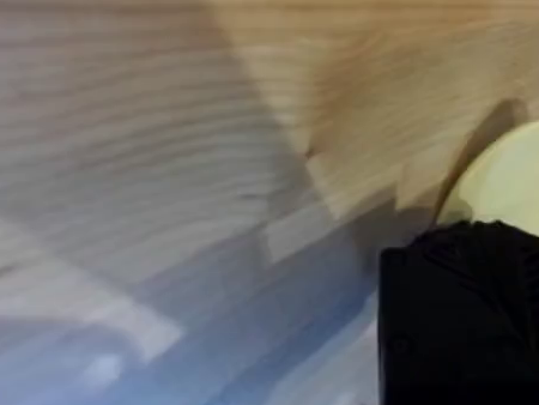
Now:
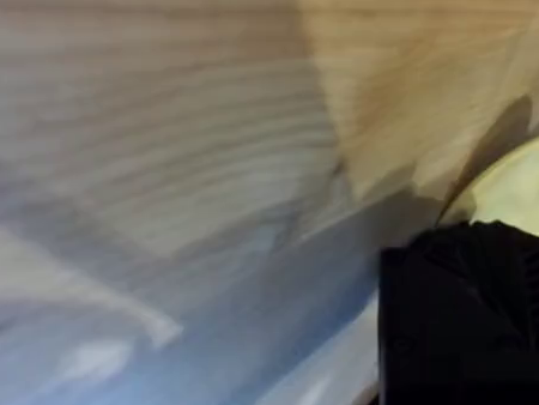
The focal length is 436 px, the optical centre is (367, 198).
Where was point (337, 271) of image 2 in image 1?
[330, 254]
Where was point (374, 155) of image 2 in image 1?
[345, 139]
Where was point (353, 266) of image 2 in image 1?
[349, 251]
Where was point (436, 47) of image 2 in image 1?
[392, 38]
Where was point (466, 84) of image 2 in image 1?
[439, 74]
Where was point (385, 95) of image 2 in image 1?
[344, 82]
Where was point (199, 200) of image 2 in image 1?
[170, 169]
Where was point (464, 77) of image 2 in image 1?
[433, 67]
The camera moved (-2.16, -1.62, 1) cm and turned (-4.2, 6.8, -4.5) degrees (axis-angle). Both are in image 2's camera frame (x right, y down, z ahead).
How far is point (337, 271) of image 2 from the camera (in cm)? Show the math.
In image 1: (330, 254)
Lens distortion: small
With the camera's turn undone = (330, 254) rotated by (4.2, -6.8, 4.5) degrees = (274, 217)
Parallax in x = 274 - 337 = -63 px
Pixels from centre = 274 - 367 = -93 px
Depth = (focal length · move right - pixels from centre · move ahead) / parallax = (436 · (-2.16) - (-93) · 1) / (-63) = (-941.76 - (-93)) / (-63) = -848.76 / (-63) = 13.5 cm
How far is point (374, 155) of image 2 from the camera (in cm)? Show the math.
In image 1: (345, 139)
Lens distortion: small
With the camera's turn undone = (345, 139) rotated by (4.2, -6.8, 4.5) degrees = (298, 101)
Parallax in x = 298 - 374 = -76 px
Pixels from centre = 298 - 367 = -69 px
Depth = (focal length · move right - pixels from centre · move ahead) / parallax = (436 · (-2.16) - (-69) · 1) / (-76) = (-941.76 - (-69)) / (-76) = -872.76 / (-76) = 11.5 cm
